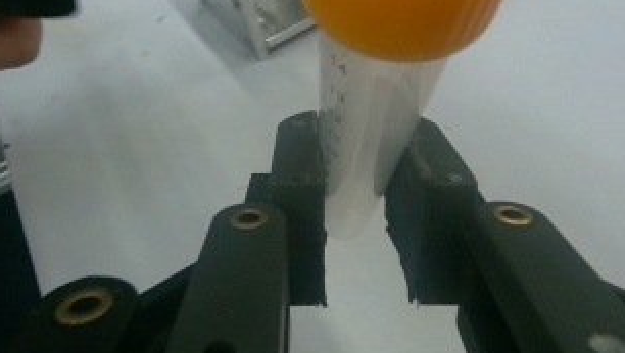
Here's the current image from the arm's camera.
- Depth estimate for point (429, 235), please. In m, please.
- about 0.079 meters
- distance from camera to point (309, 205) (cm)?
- about 7.9 centimeters
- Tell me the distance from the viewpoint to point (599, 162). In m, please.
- about 0.210 meters
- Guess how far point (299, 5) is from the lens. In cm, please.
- about 28.1 centimeters
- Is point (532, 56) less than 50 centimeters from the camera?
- yes
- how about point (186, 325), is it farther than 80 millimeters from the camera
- no
